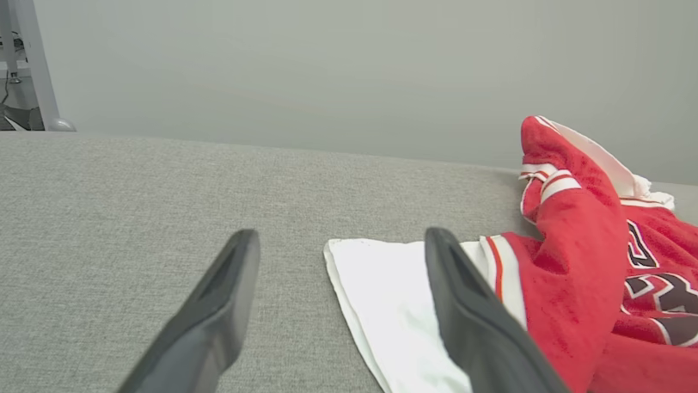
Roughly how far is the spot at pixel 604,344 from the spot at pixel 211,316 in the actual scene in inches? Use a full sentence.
In the real scene, the spot at pixel 604,344 and the spot at pixel 211,316 are separated by 8.6 inches, point to point.
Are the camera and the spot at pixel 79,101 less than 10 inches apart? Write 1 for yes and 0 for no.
0
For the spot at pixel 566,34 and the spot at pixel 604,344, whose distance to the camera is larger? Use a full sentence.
Seen from the camera, of the spot at pixel 566,34 and the spot at pixel 604,344 the further one is the spot at pixel 566,34.
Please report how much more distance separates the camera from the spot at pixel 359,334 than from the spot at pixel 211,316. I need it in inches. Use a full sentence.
Relative to the spot at pixel 211,316, the spot at pixel 359,334 is further back by 6.1 inches.
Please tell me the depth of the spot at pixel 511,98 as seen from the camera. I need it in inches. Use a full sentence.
The camera is separated from the spot at pixel 511,98 by 25.7 inches.
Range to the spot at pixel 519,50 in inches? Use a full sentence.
The spot at pixel 519,50 is at a depth of 24.2 inches.
